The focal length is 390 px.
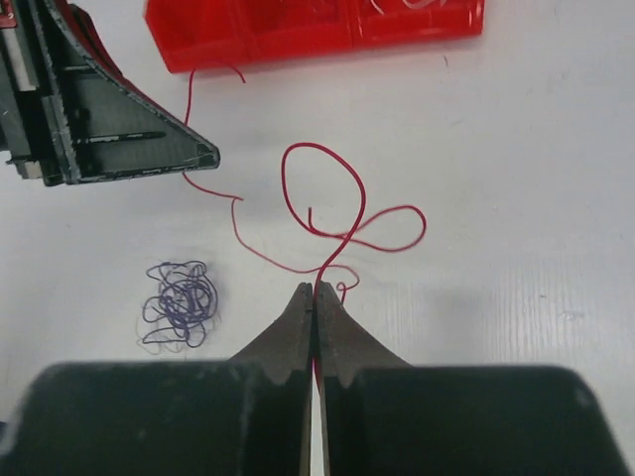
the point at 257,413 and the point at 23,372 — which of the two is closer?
the point at 257,413

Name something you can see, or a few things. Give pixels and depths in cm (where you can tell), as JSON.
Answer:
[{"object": "counter", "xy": [517, 198], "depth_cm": 33.8}, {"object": "red cable", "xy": [284, 179]}, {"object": "bin", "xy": [298, 36], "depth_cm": 40.0}]

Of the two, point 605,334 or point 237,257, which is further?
point 237,257

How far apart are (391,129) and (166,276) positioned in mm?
308

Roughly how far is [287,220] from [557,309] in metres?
0.263

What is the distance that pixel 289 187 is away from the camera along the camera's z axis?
42.2 cm

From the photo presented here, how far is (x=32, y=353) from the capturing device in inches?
20.67

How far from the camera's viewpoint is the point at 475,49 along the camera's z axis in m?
0.372

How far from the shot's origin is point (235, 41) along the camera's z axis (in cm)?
42.4

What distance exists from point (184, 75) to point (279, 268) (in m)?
0.295

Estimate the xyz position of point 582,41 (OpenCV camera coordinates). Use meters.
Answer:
(0.233, -0.179, 0.339)

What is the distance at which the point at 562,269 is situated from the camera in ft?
1.043

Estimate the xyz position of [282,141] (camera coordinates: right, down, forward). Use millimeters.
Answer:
(-41, -114, 434)

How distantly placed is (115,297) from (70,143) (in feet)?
1.062

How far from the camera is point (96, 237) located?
514 millimetres

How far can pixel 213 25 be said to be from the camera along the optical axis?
49.1cm

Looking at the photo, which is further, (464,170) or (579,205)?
(464,170)

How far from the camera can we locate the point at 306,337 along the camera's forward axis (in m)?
0.092
